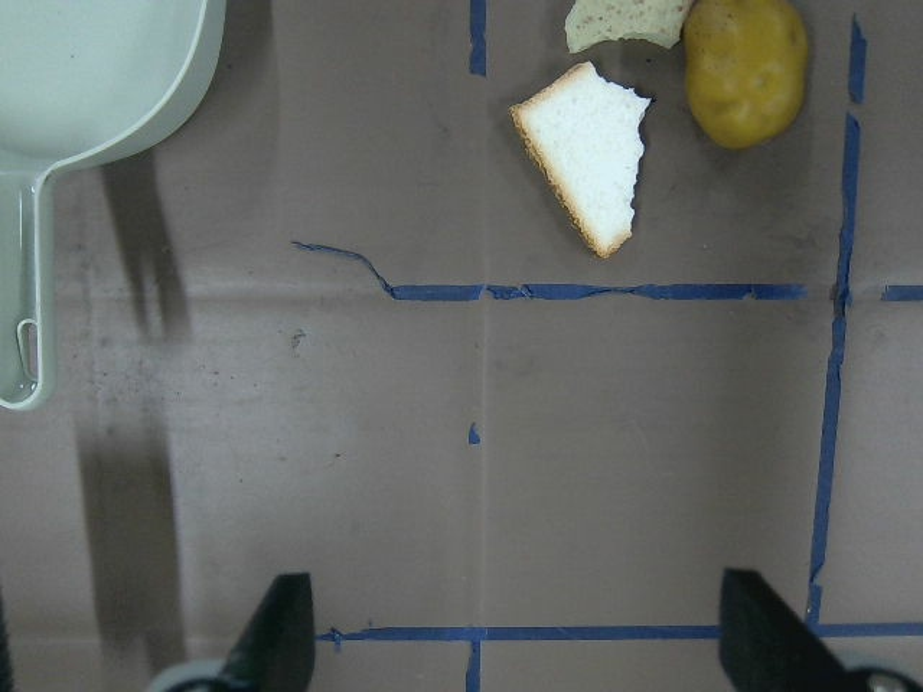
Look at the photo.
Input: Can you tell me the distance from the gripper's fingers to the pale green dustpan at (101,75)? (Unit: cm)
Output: 41.0
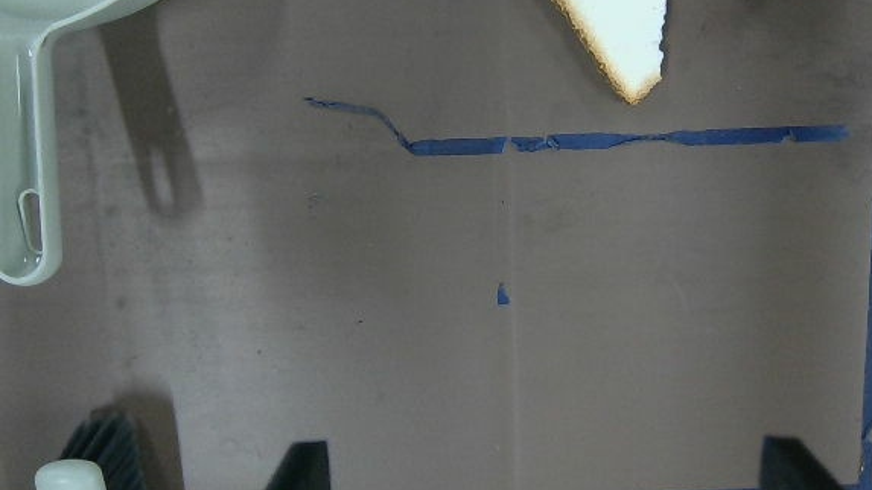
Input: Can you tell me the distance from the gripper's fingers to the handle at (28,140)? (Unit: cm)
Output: 33.1
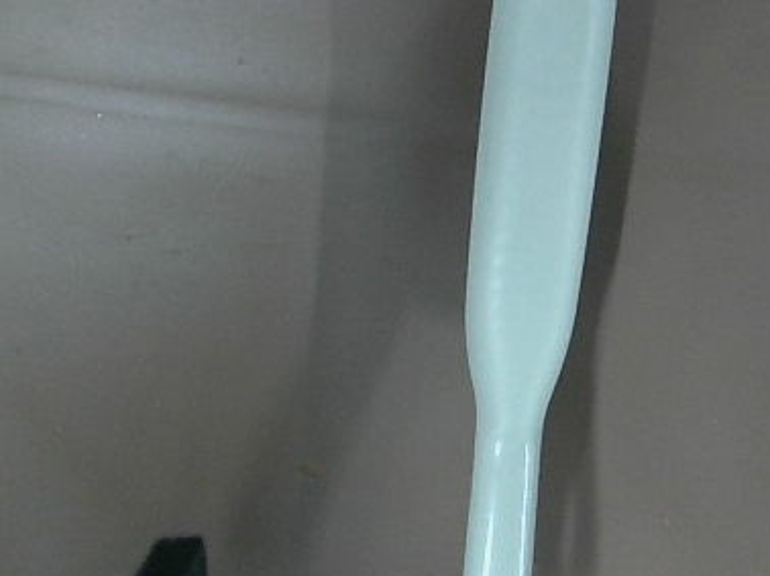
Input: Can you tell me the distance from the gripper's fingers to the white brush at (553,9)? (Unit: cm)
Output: 17.8
